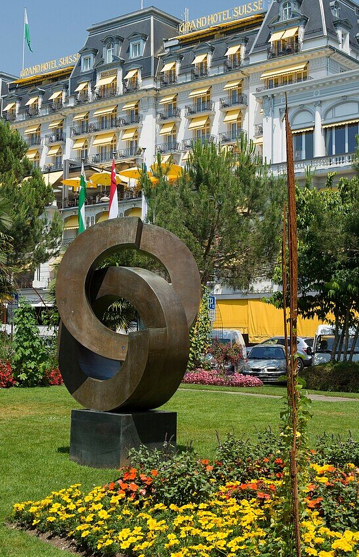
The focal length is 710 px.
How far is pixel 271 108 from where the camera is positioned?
38.7m

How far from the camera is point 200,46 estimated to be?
50.9 metres

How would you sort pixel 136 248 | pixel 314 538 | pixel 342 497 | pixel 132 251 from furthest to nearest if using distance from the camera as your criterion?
pixel 132 251 > pixel 136 248 > pixel 342 497 > pixel 314 538

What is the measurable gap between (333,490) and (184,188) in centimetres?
2205

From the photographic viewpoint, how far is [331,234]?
20.3 meters

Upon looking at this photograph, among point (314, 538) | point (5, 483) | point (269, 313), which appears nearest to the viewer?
point (314, 538)

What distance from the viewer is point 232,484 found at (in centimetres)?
666

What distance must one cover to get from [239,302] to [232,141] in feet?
41.2

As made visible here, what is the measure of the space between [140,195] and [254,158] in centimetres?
2176

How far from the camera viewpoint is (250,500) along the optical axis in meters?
6.33

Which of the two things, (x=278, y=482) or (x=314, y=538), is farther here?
(x=278, y=482)

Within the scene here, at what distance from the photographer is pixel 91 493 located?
6.69 metres

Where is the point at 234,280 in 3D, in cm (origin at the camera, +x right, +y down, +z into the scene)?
(222, 9, 2908)

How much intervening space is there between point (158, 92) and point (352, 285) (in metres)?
35.1

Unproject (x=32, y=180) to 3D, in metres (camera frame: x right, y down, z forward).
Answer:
(-6.89, -4.62, 33.05)

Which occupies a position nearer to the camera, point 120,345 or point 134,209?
point 120,345

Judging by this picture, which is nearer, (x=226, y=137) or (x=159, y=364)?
(x=159, y=364)

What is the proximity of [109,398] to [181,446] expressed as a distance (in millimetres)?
1663

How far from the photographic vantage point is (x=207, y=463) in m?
7.22

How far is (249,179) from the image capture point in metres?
27.7

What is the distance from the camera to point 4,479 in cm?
788

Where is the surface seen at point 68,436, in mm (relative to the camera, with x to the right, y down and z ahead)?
(-1672, 2375, 10705)

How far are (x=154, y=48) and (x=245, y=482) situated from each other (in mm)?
51031
